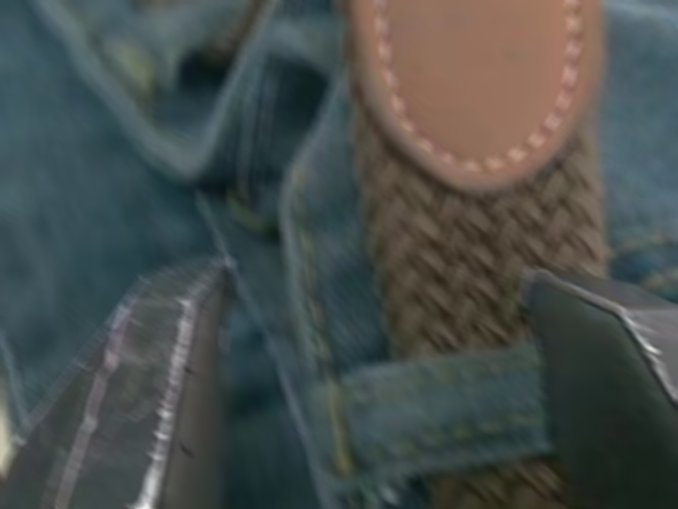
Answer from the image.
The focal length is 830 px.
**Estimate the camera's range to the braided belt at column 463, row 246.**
approx. 10.1 cm

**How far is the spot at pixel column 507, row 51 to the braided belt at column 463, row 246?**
approx. 2.6 cm

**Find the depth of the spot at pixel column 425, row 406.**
approx. 10.2 cm

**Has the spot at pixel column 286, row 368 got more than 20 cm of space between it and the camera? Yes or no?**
no

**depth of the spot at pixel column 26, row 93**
approx. 13.7 cm

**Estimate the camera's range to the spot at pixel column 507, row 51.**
approx. 10.5 cm

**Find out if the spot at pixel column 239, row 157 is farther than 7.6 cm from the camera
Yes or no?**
yes

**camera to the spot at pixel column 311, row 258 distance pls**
approx. 11.0 cm

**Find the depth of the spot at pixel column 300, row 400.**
approx. 11.3 cm

